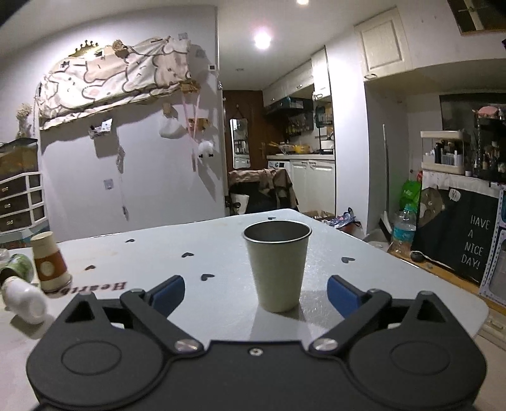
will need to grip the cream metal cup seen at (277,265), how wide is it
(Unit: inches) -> 2.6 in
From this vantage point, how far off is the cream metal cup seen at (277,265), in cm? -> 26.0 cm
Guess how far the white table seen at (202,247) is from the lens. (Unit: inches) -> 20.4 in
